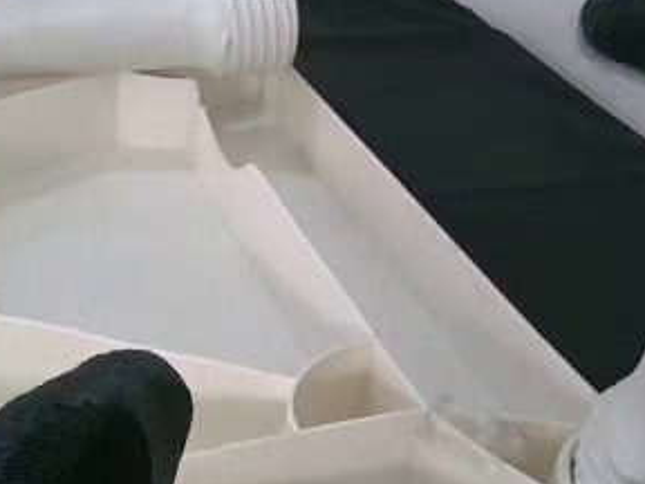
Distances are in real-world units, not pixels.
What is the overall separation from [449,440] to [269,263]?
0.12 meters

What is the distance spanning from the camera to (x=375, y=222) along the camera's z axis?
364 millimetres

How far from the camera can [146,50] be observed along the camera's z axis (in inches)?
15.34

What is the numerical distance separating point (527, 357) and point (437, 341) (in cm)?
4.3

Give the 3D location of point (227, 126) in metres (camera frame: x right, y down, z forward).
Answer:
(-0.043, -0.052, 0.419)

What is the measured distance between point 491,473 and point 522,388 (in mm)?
50

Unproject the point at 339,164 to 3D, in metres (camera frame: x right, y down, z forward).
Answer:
(0.007, -0.032, 0.385)

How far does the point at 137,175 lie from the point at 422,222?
12.0 centimetres

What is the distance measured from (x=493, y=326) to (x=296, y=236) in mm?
75

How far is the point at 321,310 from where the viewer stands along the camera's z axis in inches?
11.81

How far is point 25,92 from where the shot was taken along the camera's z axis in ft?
1.21

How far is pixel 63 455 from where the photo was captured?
0.08 metres

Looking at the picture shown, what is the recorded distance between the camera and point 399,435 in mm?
244

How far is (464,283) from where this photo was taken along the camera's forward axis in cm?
31.2

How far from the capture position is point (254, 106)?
1.396 feet

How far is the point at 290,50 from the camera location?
400 mm

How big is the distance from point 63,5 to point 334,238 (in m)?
0.14

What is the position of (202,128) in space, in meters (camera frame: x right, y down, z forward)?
(-0.051, -0.048, 0.396)
